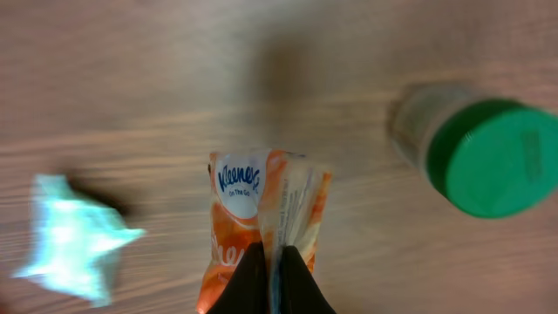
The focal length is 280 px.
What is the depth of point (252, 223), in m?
0.096
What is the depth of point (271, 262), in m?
0.084
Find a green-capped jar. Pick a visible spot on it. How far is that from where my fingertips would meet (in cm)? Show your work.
Where the fingertips would meet: at (275, 259), depth: about 9.5 cm
Green-capped jar: at (477, 139), depth: about 14.4 cm
Ahead = object depth - fingertip depth = 14.4 - 9.5 = 4.9 cm
Right of the fingertips: about 10.3 cm
Down from the fingertips: about -4.3 cm
Straight-line distance = sqrt(ahead^2 + right^2 + down^2) = sqrt(4.9^2 + 10.3^2 + (-4.3)^2) = 12.2 cm
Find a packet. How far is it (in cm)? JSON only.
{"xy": [270, 186], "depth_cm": 9.0}
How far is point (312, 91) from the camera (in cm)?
21.6
